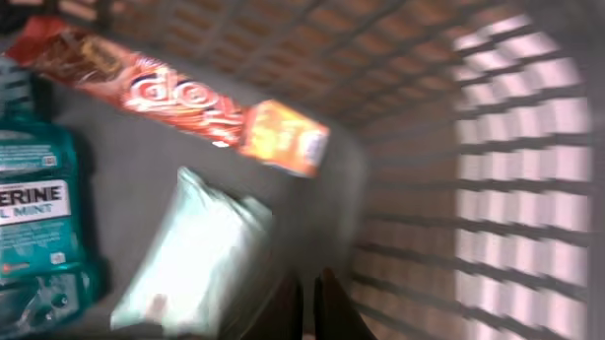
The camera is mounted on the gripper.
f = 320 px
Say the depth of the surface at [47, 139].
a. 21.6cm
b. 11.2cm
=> a. 21.6cm
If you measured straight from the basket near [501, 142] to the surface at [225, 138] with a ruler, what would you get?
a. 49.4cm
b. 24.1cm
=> b. 24.1cm
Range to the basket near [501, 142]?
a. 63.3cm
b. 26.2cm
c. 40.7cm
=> b. 26.2cm
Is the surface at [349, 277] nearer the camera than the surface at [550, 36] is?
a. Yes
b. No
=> b. No
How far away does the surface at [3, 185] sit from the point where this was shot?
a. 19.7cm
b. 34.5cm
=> a. 19.7cm
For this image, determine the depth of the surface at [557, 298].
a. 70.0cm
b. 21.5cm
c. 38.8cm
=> b. 21.5cm
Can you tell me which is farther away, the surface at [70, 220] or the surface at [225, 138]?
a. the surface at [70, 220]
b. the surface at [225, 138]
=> b. the surface at [225, 138]
